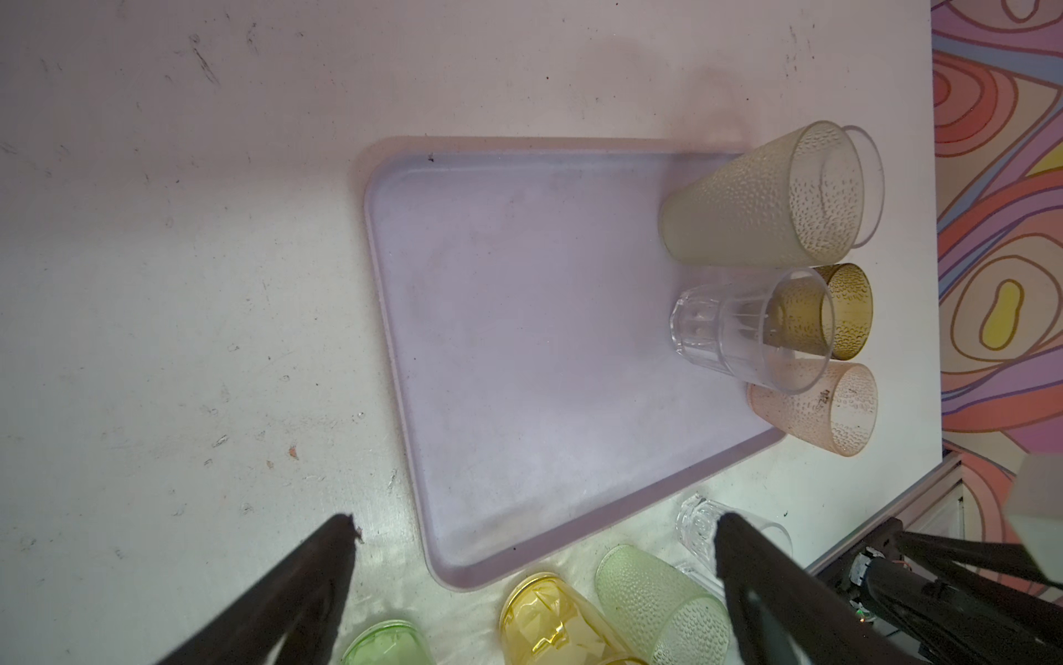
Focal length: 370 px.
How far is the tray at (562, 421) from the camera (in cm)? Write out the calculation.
True size ~ 27.4 cm
Edges: (542, 150), (608, 525)
Size in pixels = sqrt((608 - 542)**2 + (525 - 150)**2) = 381 px
Distance = focal length * true size / size in pixels = 370 * 27.4 / 381 = 26.6 cm
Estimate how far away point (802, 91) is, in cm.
39.0
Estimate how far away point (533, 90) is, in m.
0.264
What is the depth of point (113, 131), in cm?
17.6
